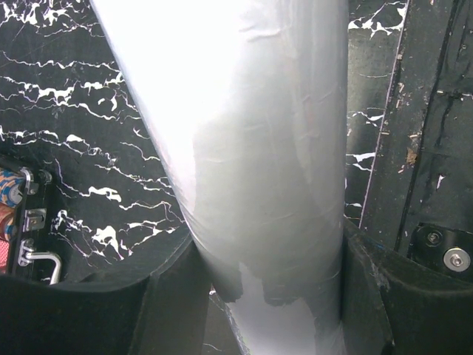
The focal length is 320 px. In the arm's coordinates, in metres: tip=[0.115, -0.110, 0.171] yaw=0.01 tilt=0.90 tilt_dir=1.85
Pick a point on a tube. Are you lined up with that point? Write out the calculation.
Tube: pixel (233, 64)
Going straight down, the gripper lands at: (273, 218)
Gap right in the image: about 0.018 m, ignoring height (the point only appears left of the landing spot because of the viewpoint)
Gap up in the image: about 0.044 m
Image right, in the arm's axes = (cos(yaw), sin(yaw)) = (cos(0.01), sin(0.01)) = (1.000, 0.010)
Image up, in the arm's axes = (-sin(yaw), cos(yaw)) = (-0.010, 1.000)
Move = gap right * image right + gap up * image up = 0.018 * (1.000, 0.010) + 0.044 * (-0.010, 1.000) = (0.018, 0.044) m
New position = tip + move = (0.115, -0.110) + (0.018, 0.044) = (0.133, -0.066) m
Distance to move = sqrt(0.018^2 + 0.044^2) = 0.048 m
Lined up (within 0.02 m)? 0.048 >= 0.02, so no
